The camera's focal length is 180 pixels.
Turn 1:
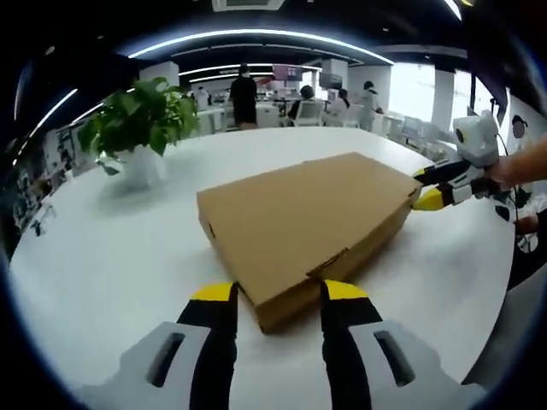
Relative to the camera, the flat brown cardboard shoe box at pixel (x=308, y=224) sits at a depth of 14.4 cm.
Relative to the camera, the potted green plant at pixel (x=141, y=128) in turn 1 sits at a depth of 29.5 cm.
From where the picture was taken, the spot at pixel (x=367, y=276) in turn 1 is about 20.2 cm away.
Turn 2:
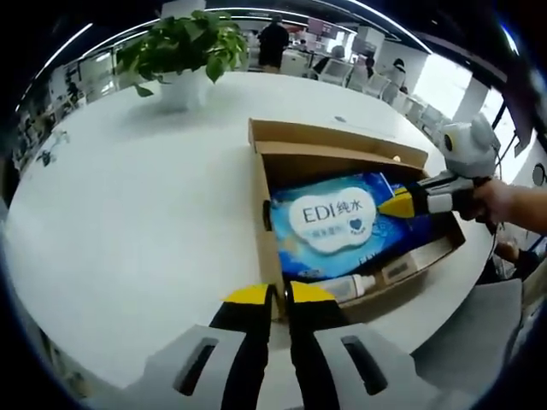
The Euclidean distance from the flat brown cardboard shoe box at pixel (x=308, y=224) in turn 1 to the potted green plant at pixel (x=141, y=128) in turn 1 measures 41.7 cm.
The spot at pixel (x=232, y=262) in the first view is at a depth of 11.5 cm.
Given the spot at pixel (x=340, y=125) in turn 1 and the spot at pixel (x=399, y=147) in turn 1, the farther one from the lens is the spot at pixel (x=340, y=125) in turn 1.
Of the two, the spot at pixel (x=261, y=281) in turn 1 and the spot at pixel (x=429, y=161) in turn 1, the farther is the spot at pixel (x=429, y=161) in turn 1.
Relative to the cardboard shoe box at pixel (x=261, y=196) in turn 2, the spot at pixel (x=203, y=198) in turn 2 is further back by 8.4 cm.
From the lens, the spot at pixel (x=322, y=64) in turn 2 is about 195.0 cm away.
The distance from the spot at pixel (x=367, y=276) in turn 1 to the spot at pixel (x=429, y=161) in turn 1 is 80.1 cm.
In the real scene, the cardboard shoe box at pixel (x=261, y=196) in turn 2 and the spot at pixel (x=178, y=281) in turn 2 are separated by 13.7 cm, point to point.
